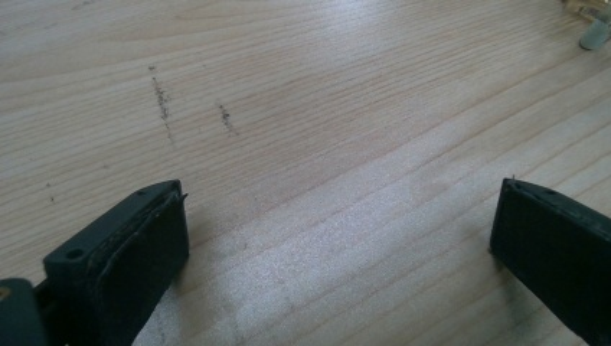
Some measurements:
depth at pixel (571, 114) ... 4.7 inches
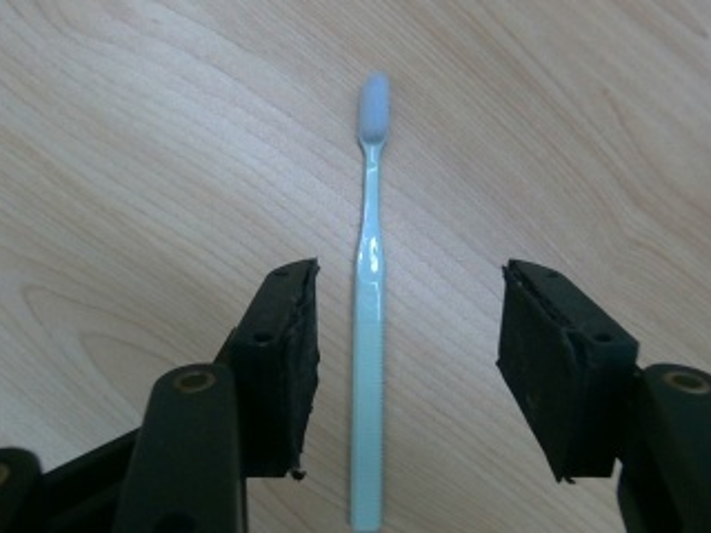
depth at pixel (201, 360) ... 7.7 inches
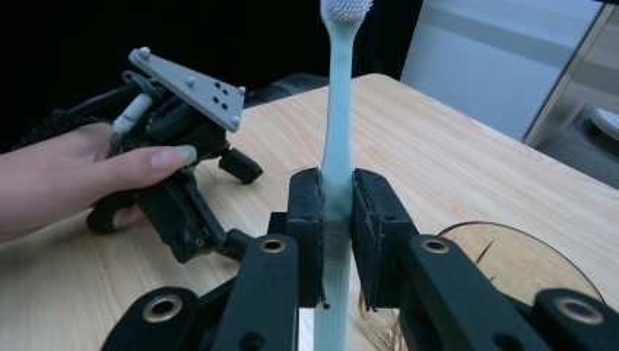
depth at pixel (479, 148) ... 16.3 inches
